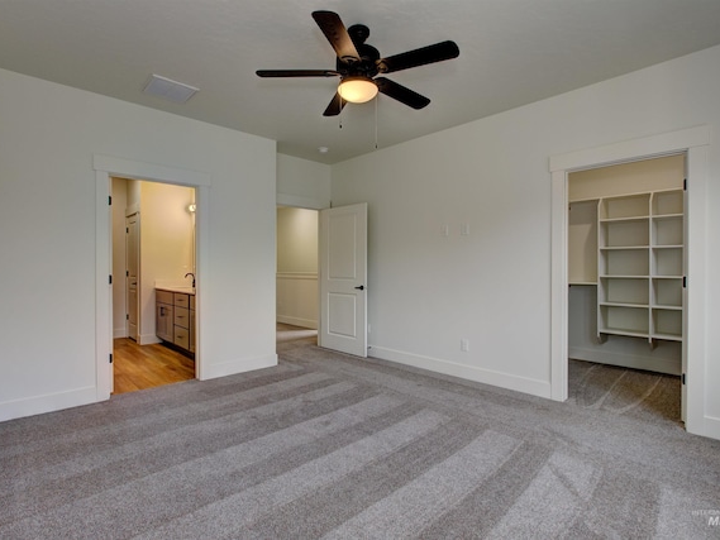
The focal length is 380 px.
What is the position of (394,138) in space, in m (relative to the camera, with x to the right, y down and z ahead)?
(0.40, -1.55, 4.45)

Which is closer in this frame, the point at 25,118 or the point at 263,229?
the point at 25,118

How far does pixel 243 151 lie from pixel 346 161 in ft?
5.19

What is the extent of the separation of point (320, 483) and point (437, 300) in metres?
2.63

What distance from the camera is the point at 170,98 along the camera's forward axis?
10.9 ft

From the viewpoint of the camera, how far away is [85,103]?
10.4 ft

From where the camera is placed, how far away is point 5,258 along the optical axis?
2831 millimetres

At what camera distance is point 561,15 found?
231cm

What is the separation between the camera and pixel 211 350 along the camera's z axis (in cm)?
400

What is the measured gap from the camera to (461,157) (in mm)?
4074

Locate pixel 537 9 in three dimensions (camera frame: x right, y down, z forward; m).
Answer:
(1.04, -1.53, 2.25)

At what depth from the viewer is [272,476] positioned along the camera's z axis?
2133mm

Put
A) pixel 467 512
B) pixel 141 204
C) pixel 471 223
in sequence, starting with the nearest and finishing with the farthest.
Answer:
1. pixel 467 512
2. pixel 471 223
3. pixel 141 204

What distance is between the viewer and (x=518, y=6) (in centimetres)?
222

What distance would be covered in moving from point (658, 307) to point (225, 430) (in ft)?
14.8

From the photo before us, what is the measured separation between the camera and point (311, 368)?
437 centimetres

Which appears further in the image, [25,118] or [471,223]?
[471,223]

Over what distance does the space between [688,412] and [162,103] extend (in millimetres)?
4964

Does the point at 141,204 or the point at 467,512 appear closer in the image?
the point at 467,512

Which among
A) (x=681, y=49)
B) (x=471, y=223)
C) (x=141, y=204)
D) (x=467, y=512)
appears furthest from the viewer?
(x=141, y=204)

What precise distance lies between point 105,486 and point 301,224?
5943 millimetres

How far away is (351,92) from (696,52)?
8.28 feet

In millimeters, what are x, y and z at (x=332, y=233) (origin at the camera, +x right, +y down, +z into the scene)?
(-406, -526, 5372)
